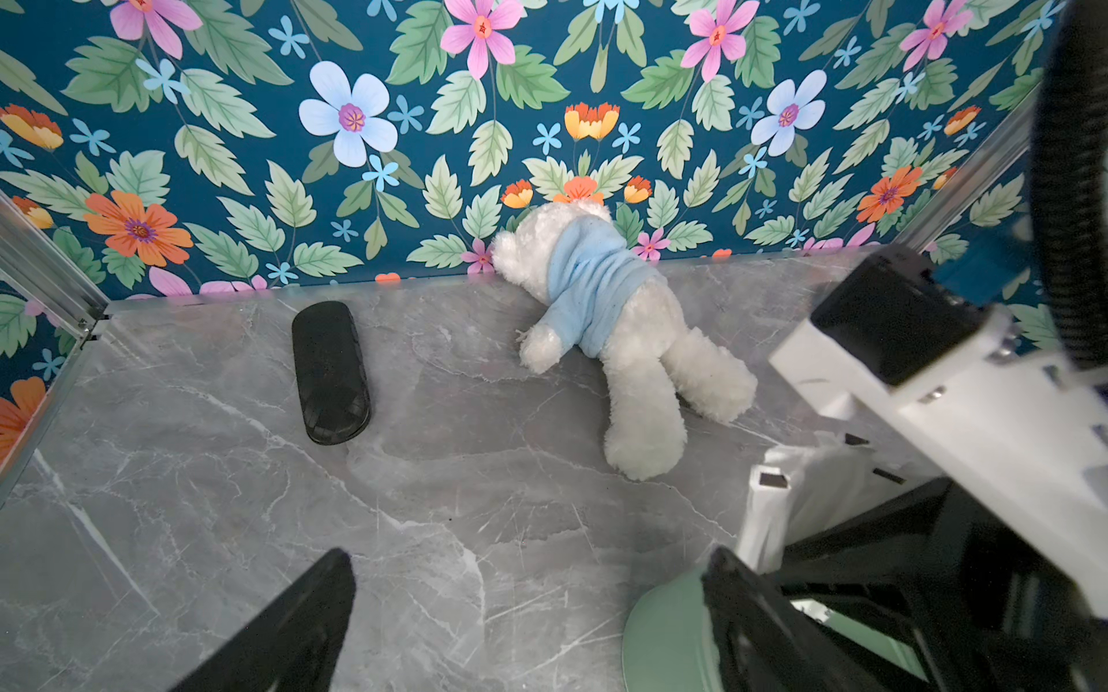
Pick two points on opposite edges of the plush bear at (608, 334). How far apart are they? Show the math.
Actual span ≈ 25.7 cm
Edges: (517, 229), (683, 420)
Span in the image = √((683 - 517)² + (420 - 229)²) = 253 px
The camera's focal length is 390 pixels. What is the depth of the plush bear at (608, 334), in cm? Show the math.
Depth = focal length · actual span / span in the image = 390 · 25.7 / 253 = 39.6 cm
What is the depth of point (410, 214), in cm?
45.3
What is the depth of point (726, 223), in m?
0.55
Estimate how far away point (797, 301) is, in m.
0.55
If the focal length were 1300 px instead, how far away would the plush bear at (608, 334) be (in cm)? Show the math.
Depth = focal length · actual span / span in the image = 1300 · 25.7 / 253 = 132.1 cm
